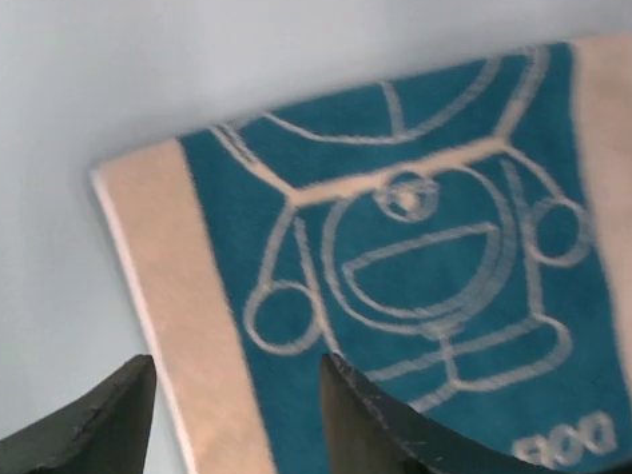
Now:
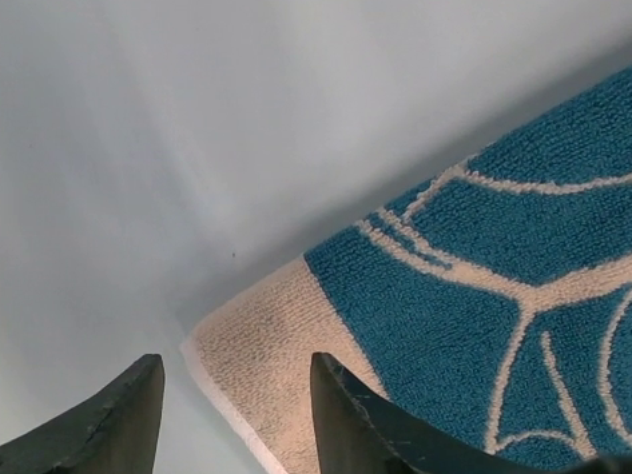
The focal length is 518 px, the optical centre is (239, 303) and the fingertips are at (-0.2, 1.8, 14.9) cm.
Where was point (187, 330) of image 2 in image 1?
[95, 168]
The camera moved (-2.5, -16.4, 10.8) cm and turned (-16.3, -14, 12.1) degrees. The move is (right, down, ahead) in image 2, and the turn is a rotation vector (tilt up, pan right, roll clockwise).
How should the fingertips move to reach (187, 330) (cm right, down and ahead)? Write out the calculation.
In image 1: (95, 168)
Lens distortion: small
With the camera's turn undone = (95, 168) rotated by (16.3, 14, -12.1) degrees = (174, 28)
Disparity in y = 28 - 330 = -302 px
Pixels from centre = 28 - 303 = -275 px
Depth = (focal length * move down - pixels from centre * move ahead) / disparity = (518 * (-16.4) - (-275) * 10.8) / (-302) = (-8495.2 - (-2970)) / (-302) = -5525.2 / (-302) = 18.3 cm
Right of the camera = (x - centre x) * depth / focal length = (187 - 239) * 18.3 / 518 = -1.8 cm
Down from the camera = (y - centre y) * depth / focal length = (330 - 303) * 18.3 / 518 = 1.0 cm
Offset = (right, down, depth) - fingertips = (-1.8, 1.0, 18.3) - (-0.2, 1.8, 14.9) = (-1.6, -0.8, 3.4) cm
Is that point where the fingertips would close? no
